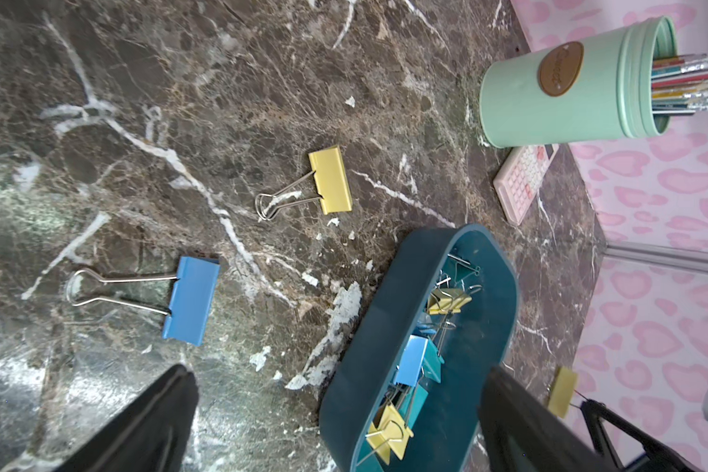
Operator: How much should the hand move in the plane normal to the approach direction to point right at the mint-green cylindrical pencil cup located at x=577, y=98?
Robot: You'd move 0.243 metres right and 0.032 metres up.
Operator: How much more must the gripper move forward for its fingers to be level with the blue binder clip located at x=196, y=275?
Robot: 0.104 metres along the approach axis.
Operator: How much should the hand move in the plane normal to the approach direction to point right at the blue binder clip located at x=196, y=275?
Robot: You'd move 0.091 metres left and 0.046 metres down.
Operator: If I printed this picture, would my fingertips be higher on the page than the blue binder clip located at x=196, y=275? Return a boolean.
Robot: False.
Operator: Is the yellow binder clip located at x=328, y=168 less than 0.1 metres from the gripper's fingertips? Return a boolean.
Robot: false
